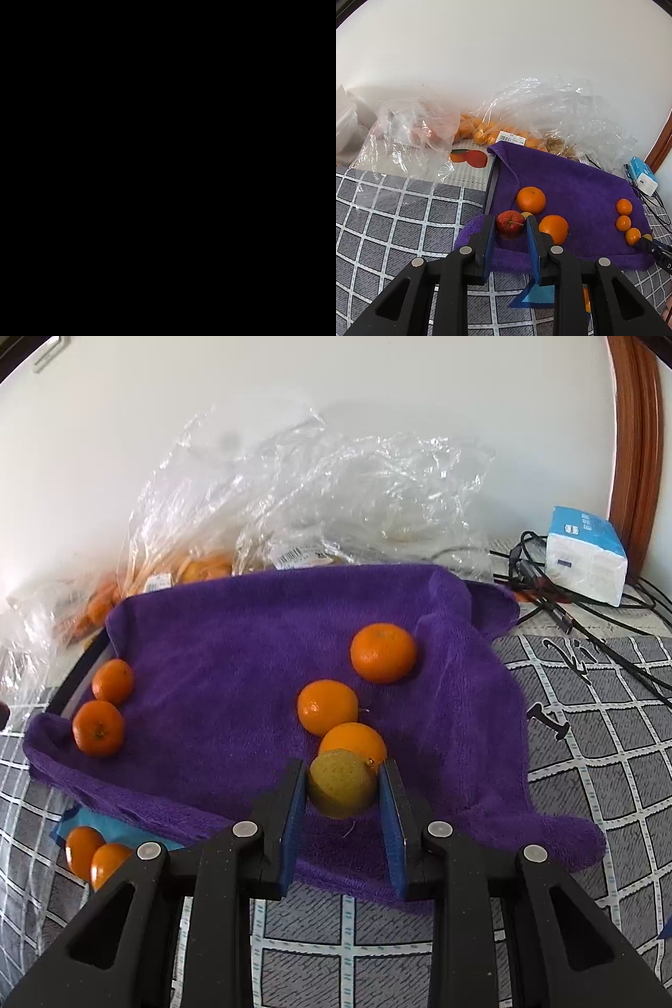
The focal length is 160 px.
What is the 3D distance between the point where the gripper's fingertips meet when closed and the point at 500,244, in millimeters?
64

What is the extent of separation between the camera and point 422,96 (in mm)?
349

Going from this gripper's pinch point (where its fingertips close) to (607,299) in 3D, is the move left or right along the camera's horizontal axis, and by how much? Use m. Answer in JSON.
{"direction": "right", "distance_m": 0.035}

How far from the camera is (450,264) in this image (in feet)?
0.205

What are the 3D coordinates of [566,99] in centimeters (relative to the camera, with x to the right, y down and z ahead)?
(14.9, -17.1, 34.3)

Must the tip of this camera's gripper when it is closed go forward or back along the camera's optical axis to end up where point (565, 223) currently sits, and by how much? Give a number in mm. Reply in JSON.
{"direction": "forward", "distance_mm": 46}

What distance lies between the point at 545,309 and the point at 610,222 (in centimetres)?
20.3

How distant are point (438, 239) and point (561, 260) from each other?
14.7cm

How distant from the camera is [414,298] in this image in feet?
0.130

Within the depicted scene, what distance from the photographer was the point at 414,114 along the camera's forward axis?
0.790 ft

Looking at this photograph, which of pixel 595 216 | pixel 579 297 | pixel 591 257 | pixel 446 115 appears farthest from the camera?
pixel 446 115

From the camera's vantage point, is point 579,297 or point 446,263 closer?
point 579,297

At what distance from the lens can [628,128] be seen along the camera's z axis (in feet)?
1.365

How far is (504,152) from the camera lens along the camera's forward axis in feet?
0.881

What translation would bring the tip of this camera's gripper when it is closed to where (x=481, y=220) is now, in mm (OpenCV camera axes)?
(-28, 9, 28)

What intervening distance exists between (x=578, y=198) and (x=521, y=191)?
4.95 inches

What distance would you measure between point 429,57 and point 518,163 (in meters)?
0.342

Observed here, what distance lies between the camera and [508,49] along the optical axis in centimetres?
29.9

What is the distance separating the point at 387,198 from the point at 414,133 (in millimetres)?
115

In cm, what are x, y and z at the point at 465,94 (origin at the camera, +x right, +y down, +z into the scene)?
(-9.6, -18.4, 36.0)

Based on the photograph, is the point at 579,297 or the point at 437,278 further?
the point at 437,278

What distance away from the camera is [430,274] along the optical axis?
0.060m

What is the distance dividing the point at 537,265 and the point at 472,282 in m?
0.034

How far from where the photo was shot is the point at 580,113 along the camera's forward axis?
360 mm

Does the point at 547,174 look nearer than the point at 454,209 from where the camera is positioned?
No

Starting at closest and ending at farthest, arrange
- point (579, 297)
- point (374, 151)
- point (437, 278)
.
1. point (579, 297)
2. point (437, 278)
3. point (374, 151)

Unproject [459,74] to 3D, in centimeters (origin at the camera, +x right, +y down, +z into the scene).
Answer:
(-10.8, -22.9, 32.9)
